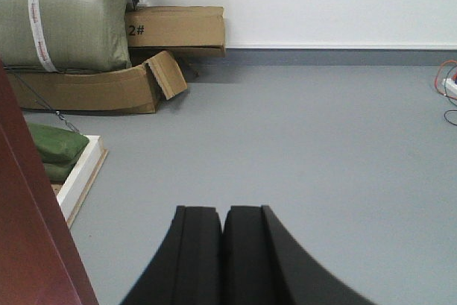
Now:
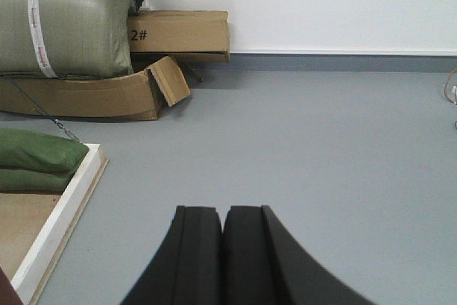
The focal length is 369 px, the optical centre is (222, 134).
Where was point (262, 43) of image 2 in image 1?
[257, 38]
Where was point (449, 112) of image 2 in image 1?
[439, 104]
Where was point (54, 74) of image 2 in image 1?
[54, 69]
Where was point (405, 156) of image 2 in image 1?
[396, 146]
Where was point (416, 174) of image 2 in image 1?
[405, 163]
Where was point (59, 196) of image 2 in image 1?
[60, 185]
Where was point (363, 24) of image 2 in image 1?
[355, 18]
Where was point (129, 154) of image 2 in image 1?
[128, 146]
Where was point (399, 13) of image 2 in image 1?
[391, 7]
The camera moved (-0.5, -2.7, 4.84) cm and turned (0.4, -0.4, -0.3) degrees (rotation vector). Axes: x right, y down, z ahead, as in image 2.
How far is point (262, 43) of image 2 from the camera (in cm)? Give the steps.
Match in image 1: (257, 38)
Lens distortion: small
Without the rotation = (257, 38) rotated by (-0.4, 0.4, 0.3) degrees = (260, 41)
Disparity in x = 260 - 262 = -2 px, too small to triangulate
Depth ≈ 216.0 cm
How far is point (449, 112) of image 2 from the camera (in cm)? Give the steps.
Match in image 1: (439, 104)
Lens distortion: small
Without the rotation = (439, 104) rotated by (-0.4, 0.4, 0.3) degrees = (443, 108)
Disparity in x = 443 - 449 = -6 px, too small to triangulate
Depth ≈ 182.6 cm
